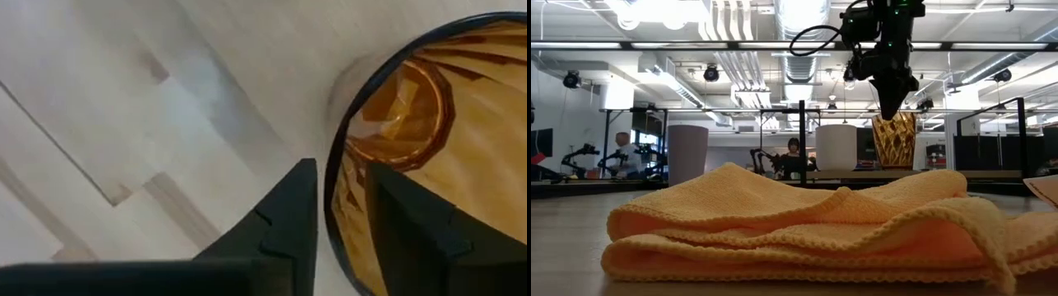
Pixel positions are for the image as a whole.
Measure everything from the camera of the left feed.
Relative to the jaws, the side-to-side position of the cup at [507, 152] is 3 inches right.
